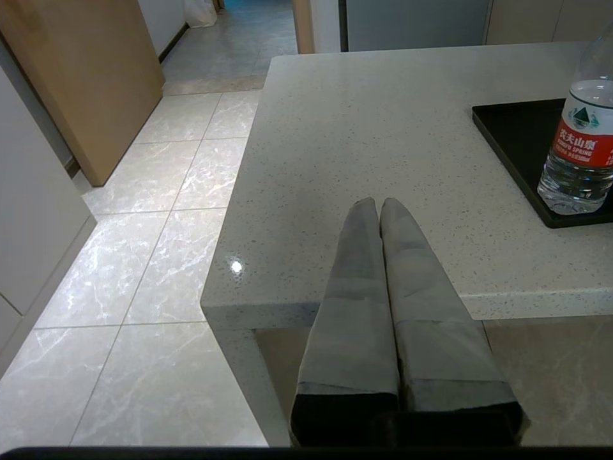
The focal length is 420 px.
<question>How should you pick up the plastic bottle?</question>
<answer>Grip it gently around the middle and keep it upright, so the thin plastic doesn't get crushed.</answer>
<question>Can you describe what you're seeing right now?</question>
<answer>I see my two grey gripper fingers in front of a pale speckled counter with a water bottle on a black tray, and a tiled floor leading to a doorway on the left.</answer>
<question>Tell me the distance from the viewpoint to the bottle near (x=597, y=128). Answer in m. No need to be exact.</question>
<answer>The depth is 0.4 metres.</answer>
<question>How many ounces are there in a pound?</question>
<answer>There are 16 ounces in a pound.</answer>
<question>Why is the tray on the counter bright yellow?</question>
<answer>It isn't yellow; the tray is black.</answer>
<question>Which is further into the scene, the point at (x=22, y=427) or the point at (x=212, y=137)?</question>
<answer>That would be the point at (x=212, y=137).</answer>
